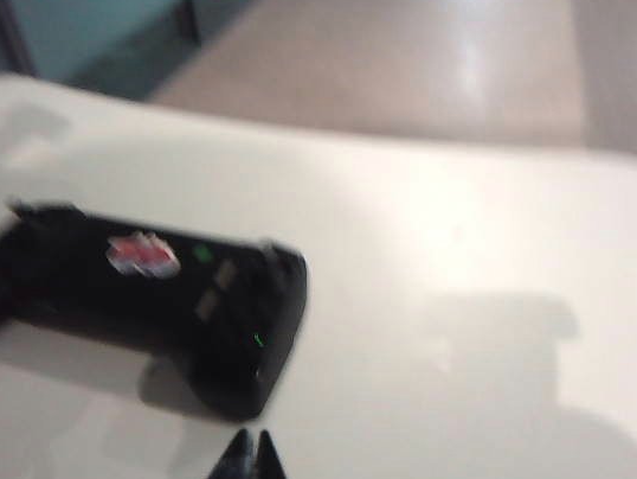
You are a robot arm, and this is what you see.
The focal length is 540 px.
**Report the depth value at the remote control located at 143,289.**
32.5 cm

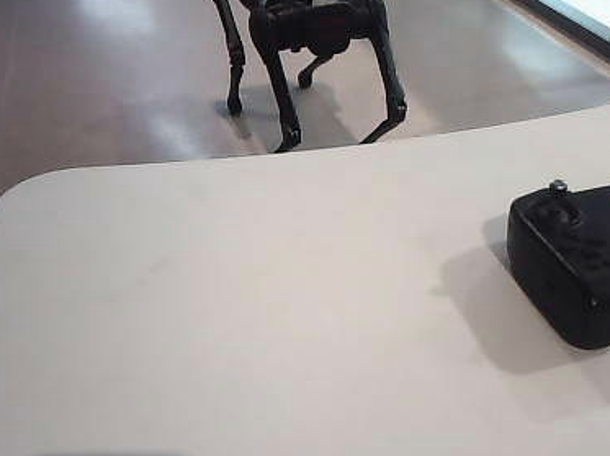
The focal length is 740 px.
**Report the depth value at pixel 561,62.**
245.4 cm

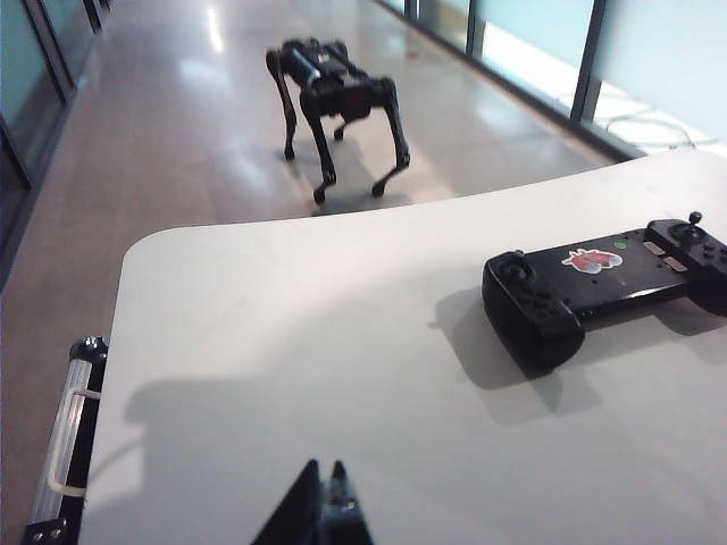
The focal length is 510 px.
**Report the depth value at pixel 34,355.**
137.3 cm

